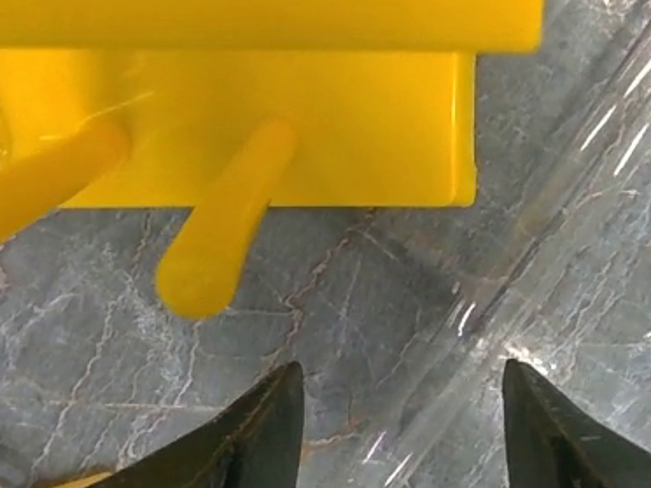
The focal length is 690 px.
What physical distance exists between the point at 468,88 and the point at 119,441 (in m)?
0.12

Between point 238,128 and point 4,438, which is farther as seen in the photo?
point 4,438

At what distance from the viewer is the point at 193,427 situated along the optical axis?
0.17 metres

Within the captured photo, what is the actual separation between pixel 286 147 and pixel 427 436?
88mm

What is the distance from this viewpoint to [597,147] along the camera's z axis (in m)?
0.14

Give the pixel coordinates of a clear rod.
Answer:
(550, 209)

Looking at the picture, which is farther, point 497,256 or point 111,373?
point 111,373

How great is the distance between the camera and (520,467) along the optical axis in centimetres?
11.5

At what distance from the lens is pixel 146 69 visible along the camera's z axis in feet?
0.43

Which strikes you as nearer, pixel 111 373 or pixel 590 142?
pixel 590 142

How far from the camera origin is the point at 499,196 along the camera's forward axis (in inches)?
5.81

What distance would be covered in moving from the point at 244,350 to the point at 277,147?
0.217 ft

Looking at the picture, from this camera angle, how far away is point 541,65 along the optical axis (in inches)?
5.42

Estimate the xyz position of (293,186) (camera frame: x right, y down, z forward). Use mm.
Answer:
(-6, -11, 137)

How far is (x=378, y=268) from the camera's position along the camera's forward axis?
156 mm

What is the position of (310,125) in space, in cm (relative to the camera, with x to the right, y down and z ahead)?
(-0.2, -2.2, 13.2)

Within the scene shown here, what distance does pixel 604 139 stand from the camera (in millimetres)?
141
